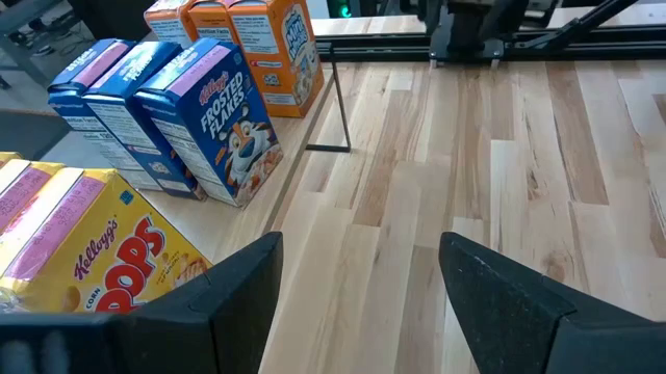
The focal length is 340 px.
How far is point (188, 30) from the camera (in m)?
0.32
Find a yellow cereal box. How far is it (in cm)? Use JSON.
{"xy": [105, 258], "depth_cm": 17.5}
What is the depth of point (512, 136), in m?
0.49
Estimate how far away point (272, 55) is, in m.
0.31
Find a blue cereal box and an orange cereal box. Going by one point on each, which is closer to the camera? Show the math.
Blue cereal box: at (200, 98), depth ≈ 22.9 cm
Orange cereal box: at (206, 17), depth ≈ 30.1 cm
Compare the depths: 22.9 < 30.1
Closer to the camera: blue cereal box
